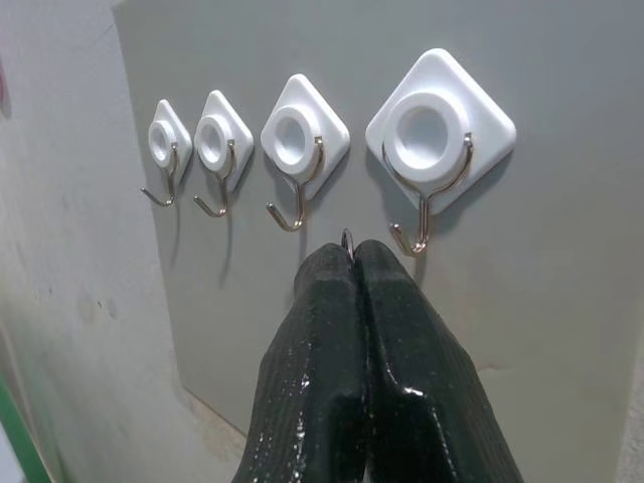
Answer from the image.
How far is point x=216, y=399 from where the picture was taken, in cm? 30.8cm
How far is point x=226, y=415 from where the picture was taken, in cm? 30.1cm
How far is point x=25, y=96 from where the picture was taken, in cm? 48.1cm
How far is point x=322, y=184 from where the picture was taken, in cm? 17.9cm
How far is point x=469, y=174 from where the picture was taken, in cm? 12.8cm
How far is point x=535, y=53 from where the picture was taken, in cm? 11.3cm
